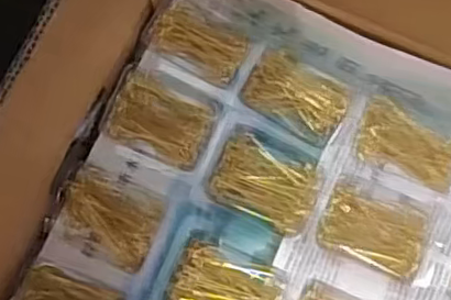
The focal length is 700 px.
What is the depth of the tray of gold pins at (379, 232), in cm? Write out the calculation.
Opposite edges: (325, 210), (424, 251)
True size ≈ 7.7 cm
Apparent size = √((424 − 325)² + (251 − 210)²) = 107 px
Distance = focal length × true size / apparent size = 700 × 7.7 / 107 = 50.4 cm
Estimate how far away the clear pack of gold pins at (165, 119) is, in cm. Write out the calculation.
Opposite edges: (113, 97), (207, 143)
True size ≈ 7.6 cm
Apparent size = √((207 − 113)² + (143 − 97)²) = 105 px
Distance = focal length × true size / apparent size = 700 × 7.6 / 105 = 50.7 cm
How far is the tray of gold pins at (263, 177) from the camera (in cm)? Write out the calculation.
Opposite edges: (218, 158), (313, 206)
True size ≈ 7.7 cm
Apparent size = √((313 − 218)² + (206 − 158)²) = 106 px
Distance = focal length × true size / apparent size = 700 × 7.7 / 106 = 50.8 cm
